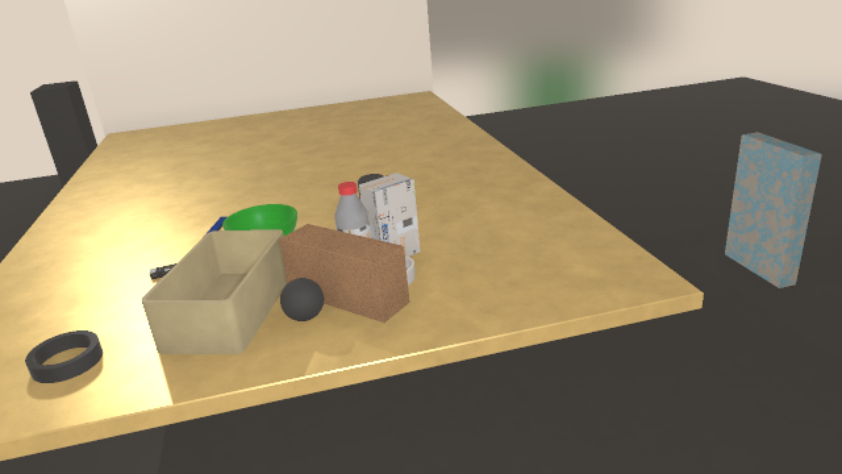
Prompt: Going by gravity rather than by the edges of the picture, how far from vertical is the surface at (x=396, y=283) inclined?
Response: 0°.

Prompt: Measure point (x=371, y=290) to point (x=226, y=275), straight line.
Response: 33.0 cm.

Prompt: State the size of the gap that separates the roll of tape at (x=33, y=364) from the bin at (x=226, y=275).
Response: 8.1 cm.

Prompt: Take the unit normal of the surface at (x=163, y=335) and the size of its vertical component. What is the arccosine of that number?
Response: 90°.

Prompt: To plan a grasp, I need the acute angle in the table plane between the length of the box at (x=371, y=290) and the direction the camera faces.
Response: 54°.

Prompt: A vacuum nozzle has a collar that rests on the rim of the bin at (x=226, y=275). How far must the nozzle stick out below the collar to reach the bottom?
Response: 8.2 cm.

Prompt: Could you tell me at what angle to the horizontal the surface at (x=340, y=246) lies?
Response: 1°.

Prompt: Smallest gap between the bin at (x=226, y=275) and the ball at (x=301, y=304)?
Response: 3.2 cm.

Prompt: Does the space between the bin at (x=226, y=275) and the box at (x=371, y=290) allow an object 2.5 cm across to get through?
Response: No.

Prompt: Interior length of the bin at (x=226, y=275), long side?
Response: 22.7 cm.

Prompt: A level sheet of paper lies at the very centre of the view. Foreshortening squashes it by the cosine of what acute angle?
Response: 65°.

